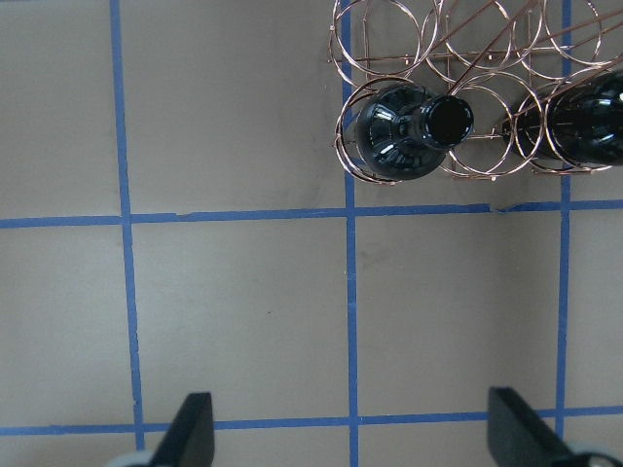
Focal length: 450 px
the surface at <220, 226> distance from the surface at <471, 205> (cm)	27.5
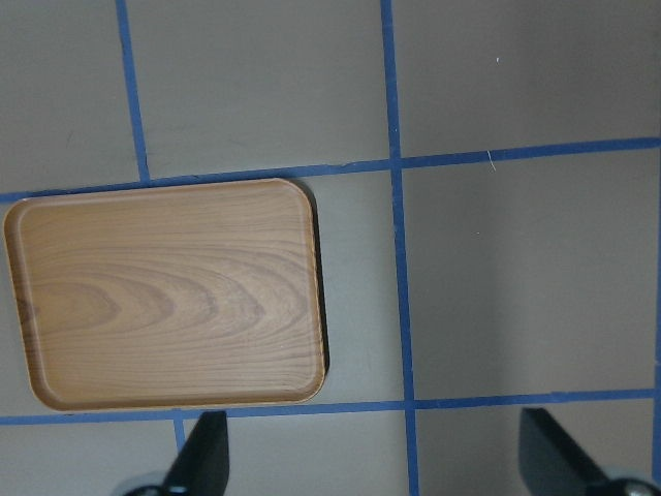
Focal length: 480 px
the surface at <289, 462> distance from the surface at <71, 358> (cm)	25.4
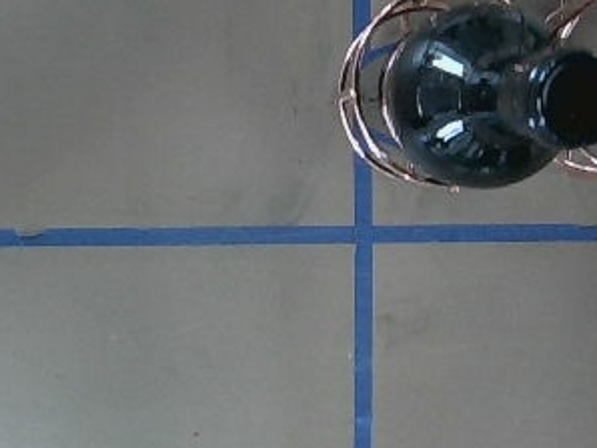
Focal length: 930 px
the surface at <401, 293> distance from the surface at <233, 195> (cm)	10.7
